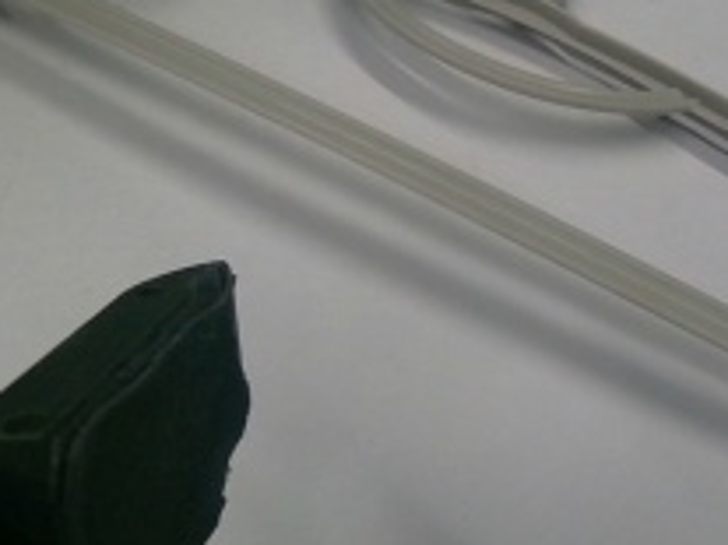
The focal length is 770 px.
Q1. Compute the depth of point (532, 152) in camera coordinates.
A1. around 0.205 meters

Q2. Compute the depth of point (135, 184) in camera coordinates.
A2. around 0.187 meters

Q3. Compute the depth of point (283, 497) in camera coordinates.
A3. around 0.143 meters

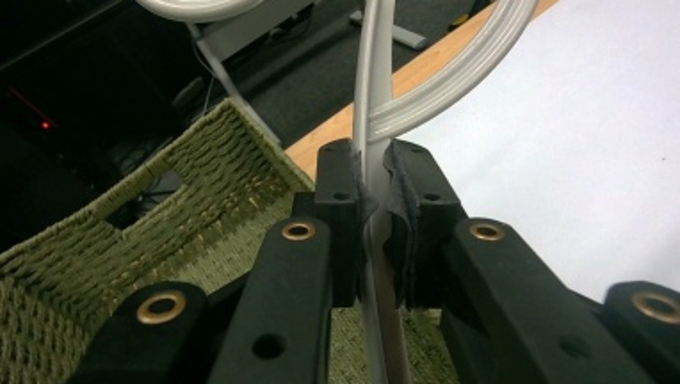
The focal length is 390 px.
Q4. Compute the depth of point (170, 52) in camera coordinates.
A4. around 1.576 meters

Q5. Compute the depth of point (460, 223) in camera coordinates.
A5. around 0.079 meters

Q6. Compute the depth of point (161, 223) in camera coordinates.
A6. around 0.398 meters

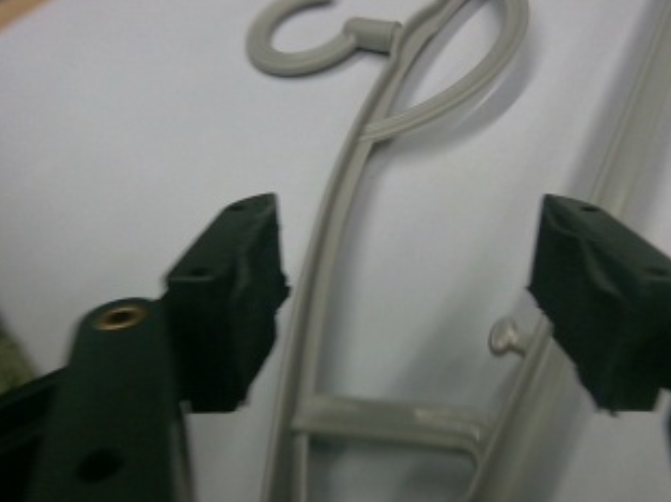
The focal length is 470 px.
Q7. Compute the depth of point (367, 39) in camera coordinates.
A7. around 0.224 meters

Q8. Compute the depth of point (29, 169) in camera coordinates.
A8. around 0.237 meters

Q9. Compute the depth of point (33, 315) in camera coordinates.
A9. around 0.187 meters

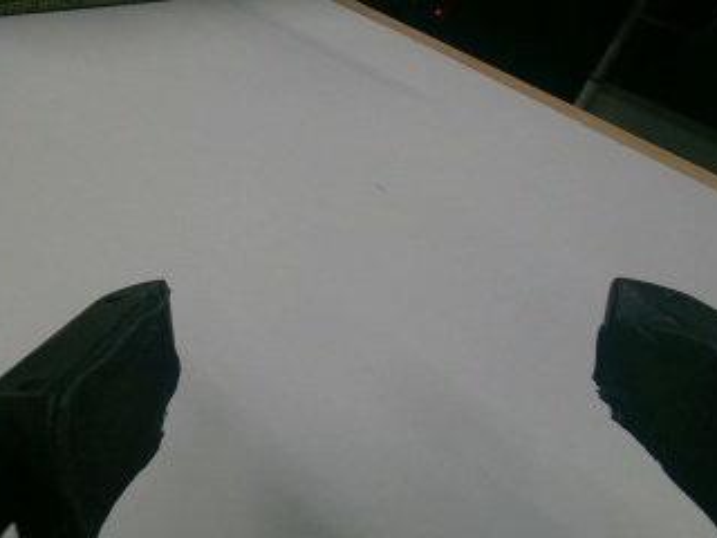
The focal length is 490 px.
Q10. Compute the depth of point (438, 496) in camera coordinates.
A10. around 0.144 meters

Q11. Compute the depth of point (285, 59) in camera coordinates.
A11. around 0.346 meters

Q12. Compute the depth of point (514, 97) in camera coordinates.
A12. around 0.409 meters

